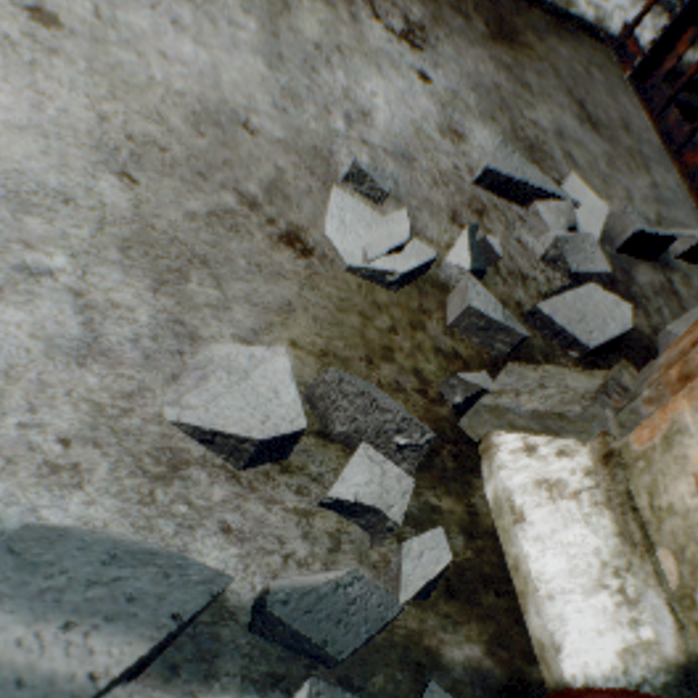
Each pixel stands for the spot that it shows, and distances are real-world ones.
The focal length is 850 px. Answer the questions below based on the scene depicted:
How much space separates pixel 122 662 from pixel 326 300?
2.31 feet

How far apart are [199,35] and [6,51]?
1.28 feet

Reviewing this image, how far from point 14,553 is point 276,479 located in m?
0.34

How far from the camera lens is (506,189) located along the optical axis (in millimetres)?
1805

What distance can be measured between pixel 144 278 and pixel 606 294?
93 centimetres

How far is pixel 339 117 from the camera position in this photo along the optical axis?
1.70 metres

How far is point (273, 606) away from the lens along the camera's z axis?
0.86m

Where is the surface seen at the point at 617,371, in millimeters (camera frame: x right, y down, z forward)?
(394, 40, 1231)

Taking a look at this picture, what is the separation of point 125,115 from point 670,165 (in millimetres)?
1627

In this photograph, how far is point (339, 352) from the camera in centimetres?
127

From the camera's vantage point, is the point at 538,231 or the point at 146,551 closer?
the point at 146,551

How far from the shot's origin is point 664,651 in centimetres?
97

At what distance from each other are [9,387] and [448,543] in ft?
1.88

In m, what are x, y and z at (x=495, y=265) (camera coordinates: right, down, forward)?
(0.28, -0.14, 1.64)

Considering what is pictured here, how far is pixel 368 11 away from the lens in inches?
81.1

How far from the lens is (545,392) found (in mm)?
1250

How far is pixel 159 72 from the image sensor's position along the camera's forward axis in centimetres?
150

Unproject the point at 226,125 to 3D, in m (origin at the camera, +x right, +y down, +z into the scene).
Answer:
(-0.20, -0.35, 1.50)

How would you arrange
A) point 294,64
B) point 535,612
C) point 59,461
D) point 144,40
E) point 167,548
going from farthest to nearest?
point 294,64
point 144,40
point 535,612
point 59,461
point 167,548

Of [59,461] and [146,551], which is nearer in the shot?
[146,551]

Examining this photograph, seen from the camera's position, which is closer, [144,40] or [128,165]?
[128,165]

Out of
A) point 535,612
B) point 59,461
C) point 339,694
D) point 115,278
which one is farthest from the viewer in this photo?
point 115,278

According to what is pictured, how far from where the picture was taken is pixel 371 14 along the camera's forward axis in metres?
2.06
